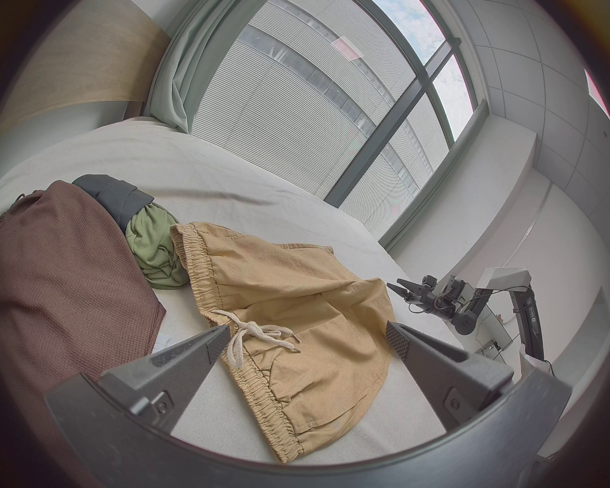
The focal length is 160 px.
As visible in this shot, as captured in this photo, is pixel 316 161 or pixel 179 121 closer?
pixel 179 121

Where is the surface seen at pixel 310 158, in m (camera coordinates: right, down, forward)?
(0.046, -0.682, 1.220)

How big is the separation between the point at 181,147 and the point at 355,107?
1264 millimetres

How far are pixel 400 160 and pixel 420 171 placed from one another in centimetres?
43.0

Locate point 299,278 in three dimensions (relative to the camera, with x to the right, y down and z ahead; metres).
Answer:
(-0.010, 0.061, 0.290)

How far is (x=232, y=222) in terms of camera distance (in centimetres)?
36.3

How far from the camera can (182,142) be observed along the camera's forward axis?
1.863 ft

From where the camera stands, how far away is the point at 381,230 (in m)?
1.994

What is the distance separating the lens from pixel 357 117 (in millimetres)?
1113

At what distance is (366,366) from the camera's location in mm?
255

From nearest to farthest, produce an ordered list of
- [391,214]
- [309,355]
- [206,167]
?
[309,355]
[206,167]
[391,214]

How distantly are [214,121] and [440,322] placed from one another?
6.043 feet

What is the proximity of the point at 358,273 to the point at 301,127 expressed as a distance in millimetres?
1071

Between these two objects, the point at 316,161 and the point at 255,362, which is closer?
the point at 255,362

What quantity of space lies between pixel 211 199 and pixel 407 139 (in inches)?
70.88

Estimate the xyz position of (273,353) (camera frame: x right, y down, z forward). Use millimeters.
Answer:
(-38, 136, 180)

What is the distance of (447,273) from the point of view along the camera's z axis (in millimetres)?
1459

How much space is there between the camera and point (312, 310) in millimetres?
273

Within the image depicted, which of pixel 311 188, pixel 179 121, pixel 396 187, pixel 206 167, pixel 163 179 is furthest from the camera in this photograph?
pixel 396 187

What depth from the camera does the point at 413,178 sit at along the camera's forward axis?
162.6 centimetres

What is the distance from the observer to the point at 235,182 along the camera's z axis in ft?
1.802

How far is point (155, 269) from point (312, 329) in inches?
9.84

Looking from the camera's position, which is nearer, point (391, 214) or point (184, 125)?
point (184, 125)
